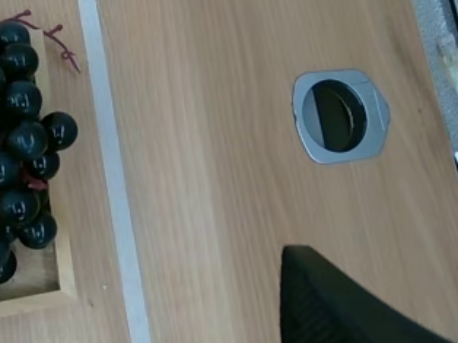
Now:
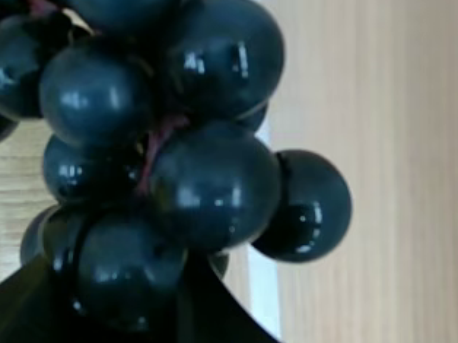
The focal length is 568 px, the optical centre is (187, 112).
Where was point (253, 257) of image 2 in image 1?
[115, 224]
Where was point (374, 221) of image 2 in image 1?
[195, 199]
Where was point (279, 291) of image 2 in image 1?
[136, 247]
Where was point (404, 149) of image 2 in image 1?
[209, 152]
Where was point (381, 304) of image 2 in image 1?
[208, 256]
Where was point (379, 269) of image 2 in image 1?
[204, 231]
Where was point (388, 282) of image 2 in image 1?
[211, 240]
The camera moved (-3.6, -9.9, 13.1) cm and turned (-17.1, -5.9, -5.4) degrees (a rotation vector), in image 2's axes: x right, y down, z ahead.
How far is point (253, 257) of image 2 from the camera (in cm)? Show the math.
Match in image 1: (115, 224)
Lens distortion: small
Without the rotation = (115, 224) rotated by (17.1, 5.9, 5.4) degrees = (173, 48)
Shift in y = 48 - 257 = -209 px
Pixels from centre = 48 - 112 = -64 px
Depth = (focal length * move down - pixels from centre * move ahead) / shift = (568 * (-9.9) - (-64) * 13.1) / (-209) = (-5623.2 - (-838.4)) / (-209) = -4784.8 / (-209) = 22.9 cm
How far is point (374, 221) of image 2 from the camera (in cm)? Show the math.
Match in image 1: (195, 199)
Lens distortion: small
Without the rotation = (195, 199) rotated by (17.1, 5.9, 5.4) degrees = (254, 31)
Shift in y = 31 - 221 = -190 px
Pixels from centre = 31 - 112 = -81 px
Depth = (focal length * move down - pixels from centre * move ahead) / shift = (568 * (-9.9) - (-81) * 13.1) / (-190) = (-5623.2 - (-1061.1)) / (-190) = -4562.1 / (-190) = 24.0 cm
